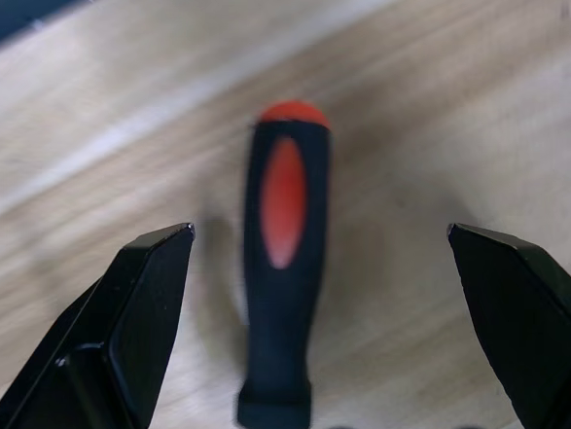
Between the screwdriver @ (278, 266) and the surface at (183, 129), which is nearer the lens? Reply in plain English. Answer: Of the surface at (183, 129) and the screwdriver @ (278, 266), the one in front from the camera's view is the screwdriver @ (278, 266).
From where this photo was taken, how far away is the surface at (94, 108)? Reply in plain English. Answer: From where the picture was taken, the surface at (94, 108) is about 12.6 cm away.
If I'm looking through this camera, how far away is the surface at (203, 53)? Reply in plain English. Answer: Looking through the camera, the surface at (203, 53) is about 12.5 cm away.
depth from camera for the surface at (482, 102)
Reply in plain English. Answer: The surface at (482, 102) is at a depth of 11.7 cm.
